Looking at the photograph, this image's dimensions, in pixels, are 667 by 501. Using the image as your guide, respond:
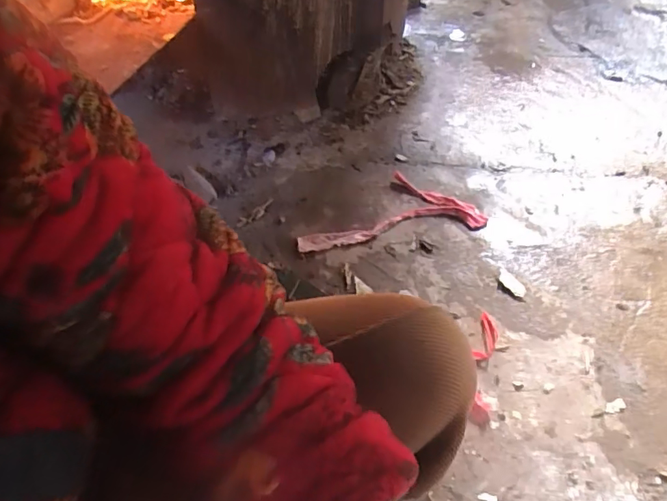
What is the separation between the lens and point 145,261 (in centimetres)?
24.5

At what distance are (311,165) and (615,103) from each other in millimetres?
848

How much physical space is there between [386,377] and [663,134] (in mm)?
1212

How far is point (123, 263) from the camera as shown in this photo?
237mm

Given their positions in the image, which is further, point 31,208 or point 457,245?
point 457,245

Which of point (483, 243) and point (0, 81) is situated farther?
point (483, 243)

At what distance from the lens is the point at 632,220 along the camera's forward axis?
1.035 meters

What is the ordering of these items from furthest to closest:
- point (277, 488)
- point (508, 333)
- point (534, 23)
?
point (534, 23) > point (508, 333) > point (277, 488)

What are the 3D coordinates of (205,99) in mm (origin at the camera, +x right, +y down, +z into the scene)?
(-333, -392, 1291)

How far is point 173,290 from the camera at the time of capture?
256 millimetres

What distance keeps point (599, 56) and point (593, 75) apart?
0.404 ft

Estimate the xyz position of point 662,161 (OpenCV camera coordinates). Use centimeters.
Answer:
(77.7, -20.9, 116.9)

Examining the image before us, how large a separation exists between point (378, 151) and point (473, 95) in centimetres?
35.5

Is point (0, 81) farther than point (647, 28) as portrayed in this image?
No

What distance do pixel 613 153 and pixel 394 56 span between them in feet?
2.054

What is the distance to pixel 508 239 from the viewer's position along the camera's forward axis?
1.001m

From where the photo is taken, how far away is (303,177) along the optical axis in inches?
44.17

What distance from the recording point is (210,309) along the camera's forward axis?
280mm

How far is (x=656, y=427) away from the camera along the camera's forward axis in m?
0.778

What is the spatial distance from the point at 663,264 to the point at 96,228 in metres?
1.064

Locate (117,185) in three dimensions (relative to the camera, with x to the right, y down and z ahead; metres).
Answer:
(-0.101, -0.030, 0.231)

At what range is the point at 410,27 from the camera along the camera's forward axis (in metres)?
1.567

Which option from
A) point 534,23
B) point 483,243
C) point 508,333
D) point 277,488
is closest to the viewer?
point 277,488
